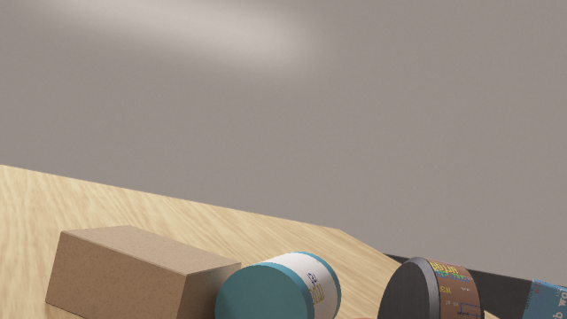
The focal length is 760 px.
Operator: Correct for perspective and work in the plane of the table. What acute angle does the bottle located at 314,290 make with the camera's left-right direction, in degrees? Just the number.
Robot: 71
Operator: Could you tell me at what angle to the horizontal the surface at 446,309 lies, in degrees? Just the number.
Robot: 59
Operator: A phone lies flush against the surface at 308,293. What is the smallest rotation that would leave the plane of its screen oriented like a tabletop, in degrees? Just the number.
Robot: 51
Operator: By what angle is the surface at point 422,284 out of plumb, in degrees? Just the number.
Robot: 1
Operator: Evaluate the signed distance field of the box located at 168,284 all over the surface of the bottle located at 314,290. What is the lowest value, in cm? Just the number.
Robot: 0.4
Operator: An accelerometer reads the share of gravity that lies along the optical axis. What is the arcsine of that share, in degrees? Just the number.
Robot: 3
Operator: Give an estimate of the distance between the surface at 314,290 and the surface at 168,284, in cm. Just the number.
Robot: 9.1
